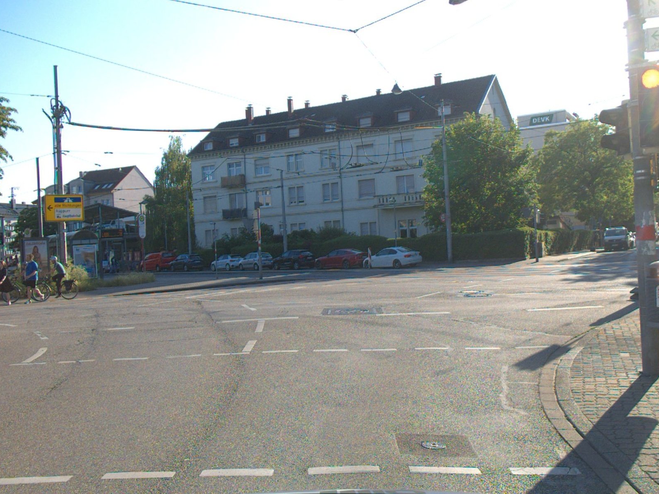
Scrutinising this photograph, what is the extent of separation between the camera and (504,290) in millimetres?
17345

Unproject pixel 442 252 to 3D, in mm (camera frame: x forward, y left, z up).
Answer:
(45854, -7857, -329)

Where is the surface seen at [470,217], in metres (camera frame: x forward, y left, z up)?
(50.39, -10.68, 2.17)

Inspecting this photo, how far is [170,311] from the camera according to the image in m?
15.7

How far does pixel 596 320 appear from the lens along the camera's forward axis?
11408 millimetres

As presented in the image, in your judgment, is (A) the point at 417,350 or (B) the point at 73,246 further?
(B) the point at 73,246

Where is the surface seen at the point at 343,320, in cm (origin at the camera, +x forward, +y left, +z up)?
(1240, -26, -130)

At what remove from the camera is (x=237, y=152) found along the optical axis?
78.4m

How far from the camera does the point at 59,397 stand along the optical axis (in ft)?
23.3

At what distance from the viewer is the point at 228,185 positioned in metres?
78.2

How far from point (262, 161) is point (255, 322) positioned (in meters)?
65.6

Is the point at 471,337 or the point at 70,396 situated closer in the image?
the point at 70,396

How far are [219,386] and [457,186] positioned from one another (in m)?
43.7

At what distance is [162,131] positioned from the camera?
3122cm

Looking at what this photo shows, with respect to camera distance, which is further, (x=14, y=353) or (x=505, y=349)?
(x=14, y=353)

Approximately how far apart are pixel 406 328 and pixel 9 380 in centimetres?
610

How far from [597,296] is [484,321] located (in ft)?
14.9

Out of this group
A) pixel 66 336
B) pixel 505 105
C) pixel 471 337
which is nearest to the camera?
pixel 471 337

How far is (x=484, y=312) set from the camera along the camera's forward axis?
13086 mm

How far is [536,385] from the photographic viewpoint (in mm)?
6947

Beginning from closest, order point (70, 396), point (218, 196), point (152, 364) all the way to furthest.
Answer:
point (70, 396) → point (152, 364) → point (218, 196)

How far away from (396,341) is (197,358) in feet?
9.74

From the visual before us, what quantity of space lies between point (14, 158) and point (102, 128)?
4992 mm
